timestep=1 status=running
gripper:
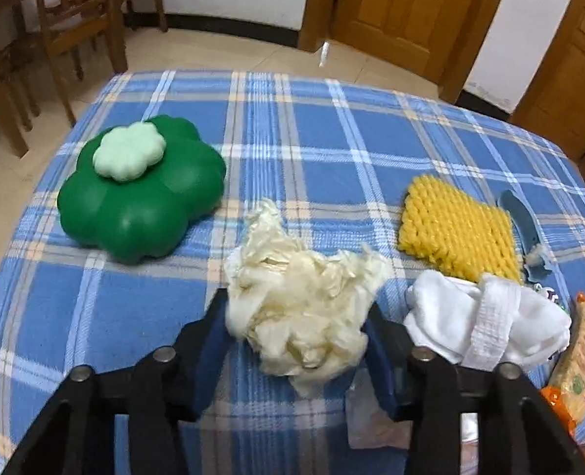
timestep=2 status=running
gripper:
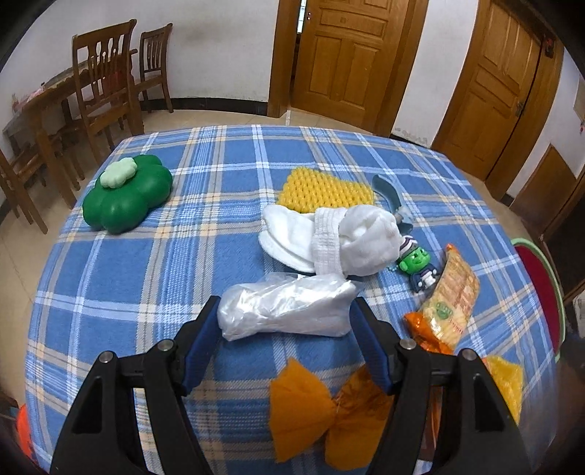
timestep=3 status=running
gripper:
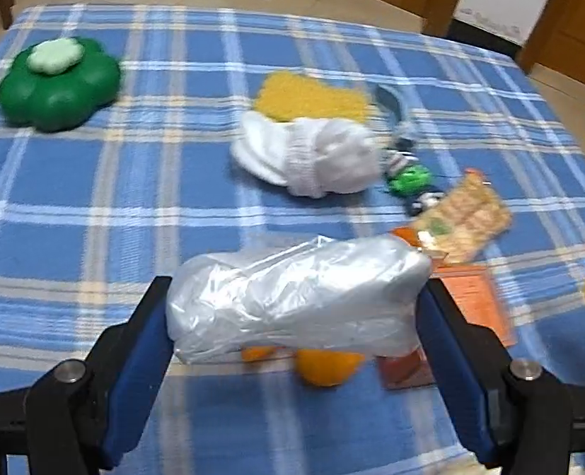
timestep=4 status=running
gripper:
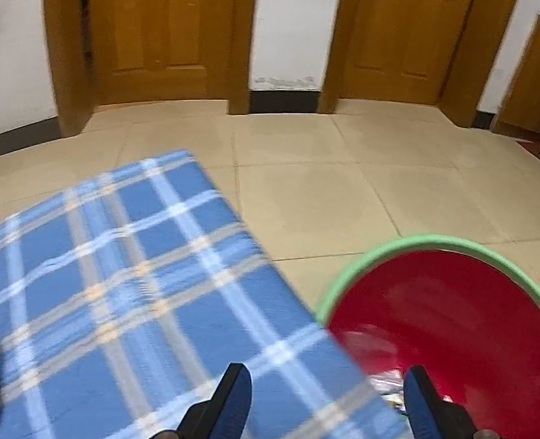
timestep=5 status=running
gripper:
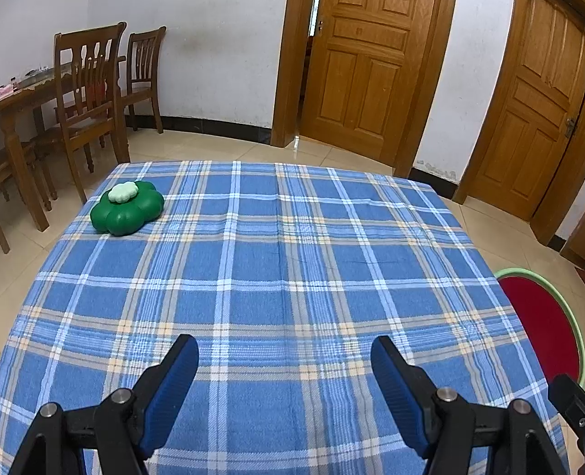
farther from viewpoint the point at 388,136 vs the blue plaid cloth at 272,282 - the point at 388,136
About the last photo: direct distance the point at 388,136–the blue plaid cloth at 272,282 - 1.92 m
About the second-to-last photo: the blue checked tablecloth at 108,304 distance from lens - 0.22 m
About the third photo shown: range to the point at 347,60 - 0.37 m
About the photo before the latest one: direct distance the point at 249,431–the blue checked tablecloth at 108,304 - 0.13 m
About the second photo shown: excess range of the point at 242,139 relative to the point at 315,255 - 0.13 m
